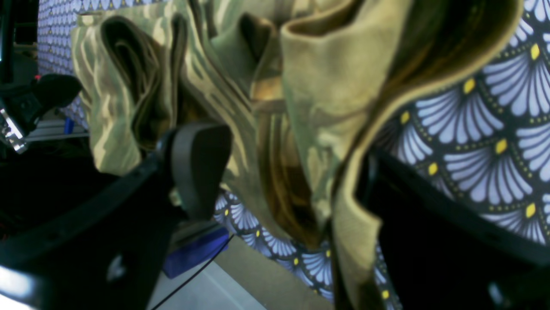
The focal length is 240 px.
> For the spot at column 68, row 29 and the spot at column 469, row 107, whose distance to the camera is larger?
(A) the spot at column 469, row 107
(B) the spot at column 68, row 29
B
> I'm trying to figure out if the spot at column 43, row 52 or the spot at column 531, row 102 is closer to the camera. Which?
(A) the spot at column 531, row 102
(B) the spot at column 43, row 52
A
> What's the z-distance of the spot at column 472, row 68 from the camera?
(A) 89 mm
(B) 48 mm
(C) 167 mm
A
